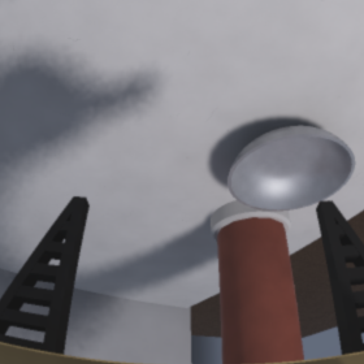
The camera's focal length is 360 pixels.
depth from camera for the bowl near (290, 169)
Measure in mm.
319 mm.
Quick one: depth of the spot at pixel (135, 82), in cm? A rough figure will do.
24 cm.
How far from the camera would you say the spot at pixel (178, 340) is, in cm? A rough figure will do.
69 cm.
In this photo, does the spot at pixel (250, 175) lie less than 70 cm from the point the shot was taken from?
Yes.
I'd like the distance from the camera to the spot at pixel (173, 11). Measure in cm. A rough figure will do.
20 cm.
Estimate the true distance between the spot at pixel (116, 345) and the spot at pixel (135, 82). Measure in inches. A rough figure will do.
22 in.
